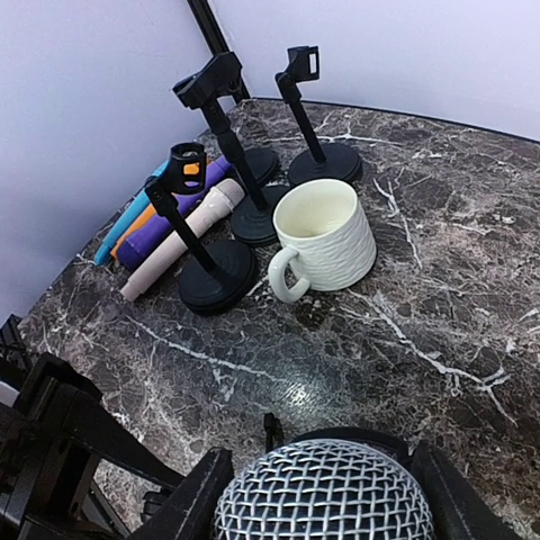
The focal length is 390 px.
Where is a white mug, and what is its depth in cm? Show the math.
Pixel: (321, 219)
Edges: (300, 185), (329, 290)
Size in the image = sqrt((329 - 300)^2 + (290 - 185)^2) = 109 px
Real size: about 12.0 cm
Depth = focal length * real size / size in the image = 390 * 12.0 / 109 = 42.9 cm
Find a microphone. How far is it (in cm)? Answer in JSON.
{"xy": [317, 488], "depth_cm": 6.9}
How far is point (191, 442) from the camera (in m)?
0.36
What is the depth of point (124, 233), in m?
0.57
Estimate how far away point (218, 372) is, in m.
0.40
